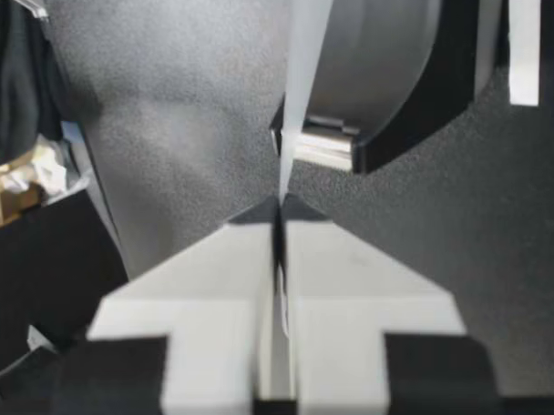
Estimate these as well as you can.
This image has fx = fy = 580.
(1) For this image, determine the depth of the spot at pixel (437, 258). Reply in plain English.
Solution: 23 cm or so.
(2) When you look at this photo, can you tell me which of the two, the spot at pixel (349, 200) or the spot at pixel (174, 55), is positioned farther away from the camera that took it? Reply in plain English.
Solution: The spot at pixel (174, 55) is the more distant one.
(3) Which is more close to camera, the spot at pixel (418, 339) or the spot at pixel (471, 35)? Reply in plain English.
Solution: Pretty sure it's the spot at pixel (418, 339).
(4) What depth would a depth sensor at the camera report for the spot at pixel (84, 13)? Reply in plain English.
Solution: It's 34 cm away.
